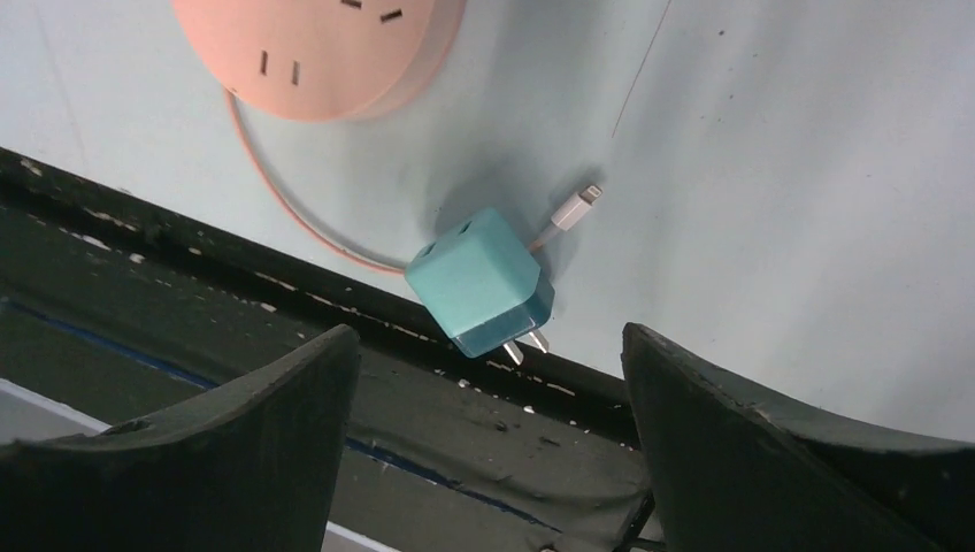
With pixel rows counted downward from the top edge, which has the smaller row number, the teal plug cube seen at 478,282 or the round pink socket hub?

the round pink socket hub

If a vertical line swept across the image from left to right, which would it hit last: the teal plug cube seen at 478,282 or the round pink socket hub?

the teal plug cube

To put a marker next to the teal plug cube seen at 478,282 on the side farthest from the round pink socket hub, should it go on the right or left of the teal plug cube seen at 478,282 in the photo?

right

